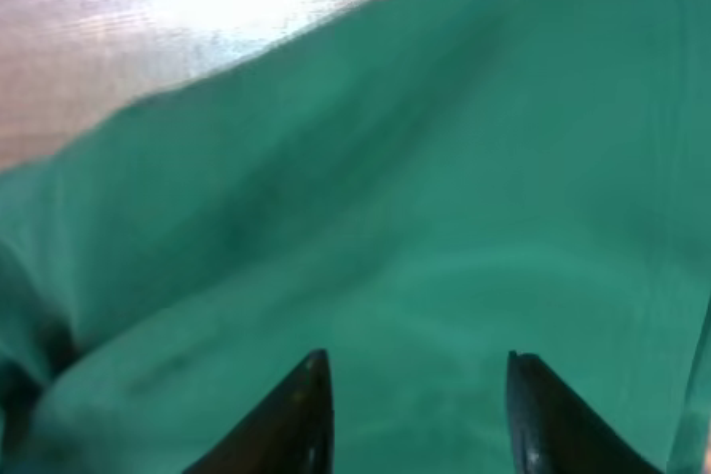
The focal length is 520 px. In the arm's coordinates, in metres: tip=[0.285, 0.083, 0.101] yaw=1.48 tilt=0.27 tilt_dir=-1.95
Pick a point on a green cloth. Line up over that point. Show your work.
Green cloth: at (424, 197)
Spot straight below the gripper: (506, 184)
Error right in the picture ≈ -0.032 m
Error up in the picture ≈ -0.009 m
Picture right, in the arm's axes = (cos(yaw), sin(yaw)) = (cos(1.48), sin(1.48)) = (0.091, 0.996)
Picture up, in the arm's axes = (-sin(yaw), cos(yaw)) = (-0.996, 0.091)
Move = error right × picture right + error up × picture up = -0.032 × (0.091, 0.996) + (-0.009) × (-0.996, 0.091) = (0.006, -0.033) m
Target = tip + move = (0.285, 0.083) + (0.006, -0.033) = (0.291, 0.050) m
Length of the move = √(0.006² + (-0.033)²) = 0.034 m
Lined up already (within 0.02 m)? 0.034 ≥ 0.02, so no
